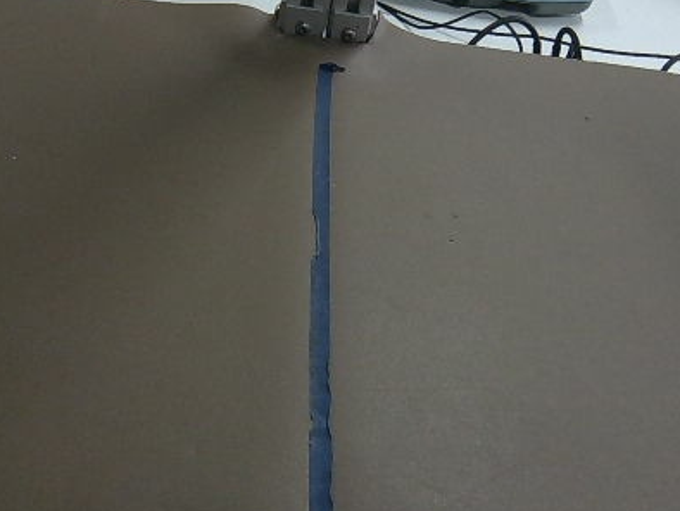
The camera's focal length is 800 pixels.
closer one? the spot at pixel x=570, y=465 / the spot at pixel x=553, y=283 The spot at pixel x=570, y=465.
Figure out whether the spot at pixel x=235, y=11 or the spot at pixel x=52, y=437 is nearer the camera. The spot at pixel x=52, y=437.
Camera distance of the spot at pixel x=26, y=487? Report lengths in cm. Roughly 31.6 centimetres.
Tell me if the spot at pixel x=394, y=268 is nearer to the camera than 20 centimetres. No.
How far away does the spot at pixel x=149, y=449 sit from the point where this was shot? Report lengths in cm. Roughly 33.6 centimetres.
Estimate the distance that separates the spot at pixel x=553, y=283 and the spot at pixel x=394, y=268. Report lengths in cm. Roughly 8.9 centimetres.
